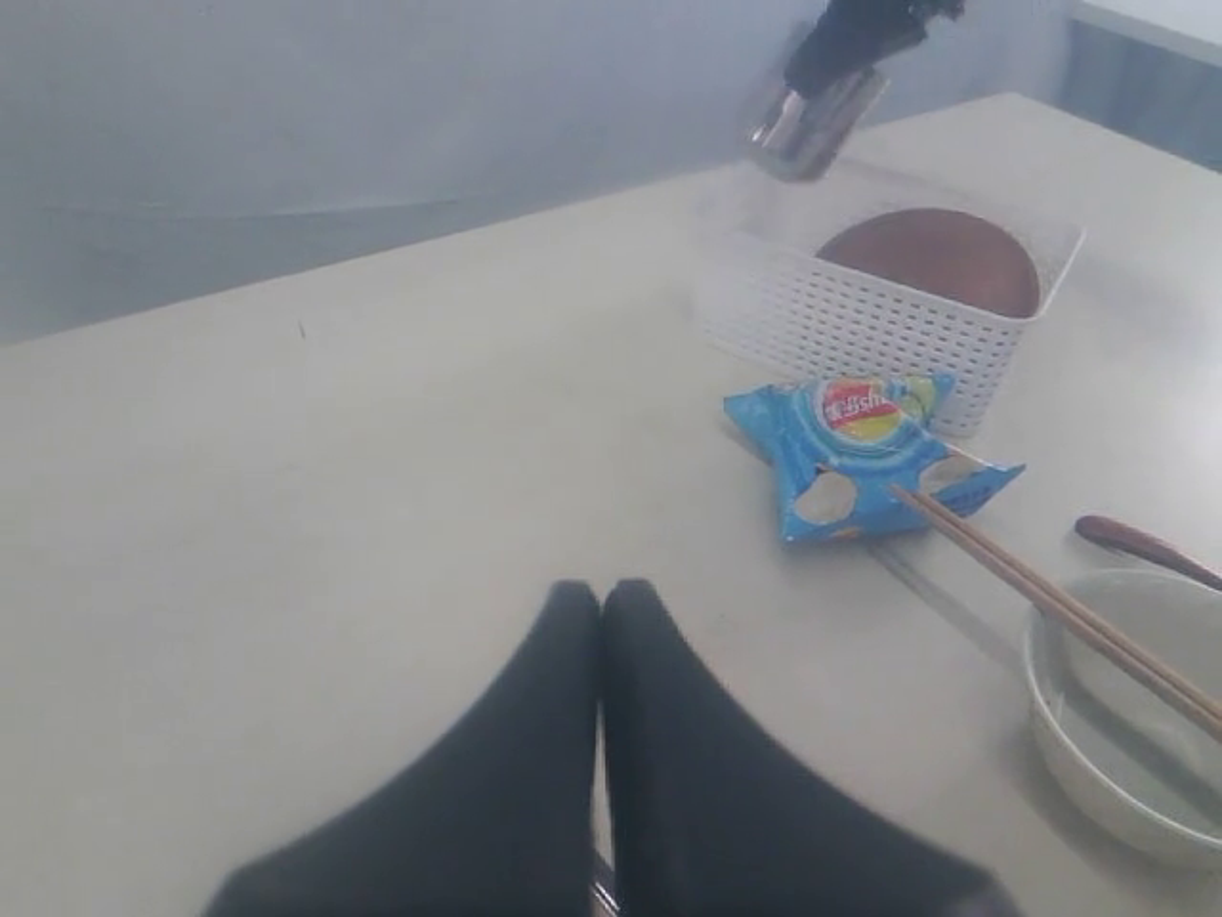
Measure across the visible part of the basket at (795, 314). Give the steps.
Actual span ~ 19.0 cm
Edges: (703, 237), (1021, 333)
Span in the image = sqrt((1021 - 703)**2 + (333 - 237)**2) = 332 px
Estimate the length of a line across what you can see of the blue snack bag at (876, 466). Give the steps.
Actual span ~ 7.9 cm
Edges: (866, 379), (885, 531)
Span in the image = sqrt((885 - 866)**2 + (531 - 379)**2) = 153 px
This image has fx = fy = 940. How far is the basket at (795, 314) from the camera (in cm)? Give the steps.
Depth = focal length * actual span / span in the image = 940 * 19.0 / 332 = 53.8 cm
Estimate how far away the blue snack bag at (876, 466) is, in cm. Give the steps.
Depth = focal length * actual span / span in the image = 940 * 7.9 / 153 = 48.5 cm
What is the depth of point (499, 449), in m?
0.55
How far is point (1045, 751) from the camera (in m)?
0.37
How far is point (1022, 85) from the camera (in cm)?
134.0
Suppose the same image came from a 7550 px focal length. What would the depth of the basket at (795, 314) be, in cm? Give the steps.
Depth = focal length * actual span / span in the image = 7550 * 19.0 / 332 = 432.1 cm
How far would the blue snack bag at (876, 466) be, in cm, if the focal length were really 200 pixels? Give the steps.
Depth = focal length * actual span / span in the image = 200 * 7.9 / 153 = 10.3 cm
